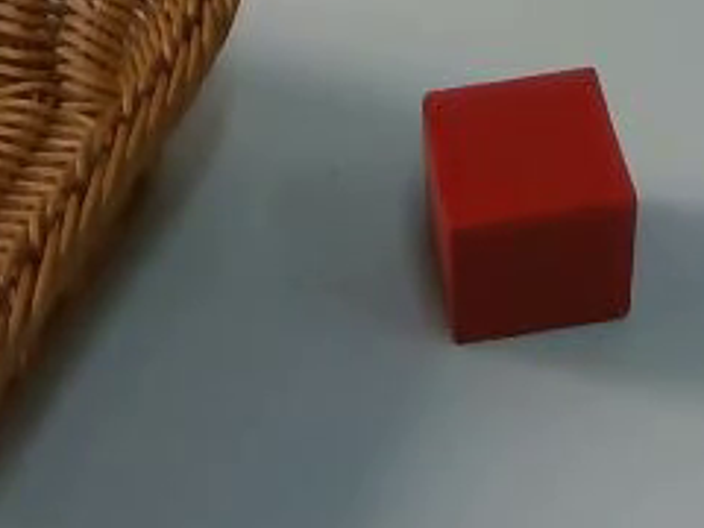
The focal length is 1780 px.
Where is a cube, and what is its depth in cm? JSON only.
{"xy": [529, 200], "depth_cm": 46.0}
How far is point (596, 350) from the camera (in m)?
0.491
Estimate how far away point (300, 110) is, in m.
0.558
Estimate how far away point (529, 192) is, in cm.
46.2
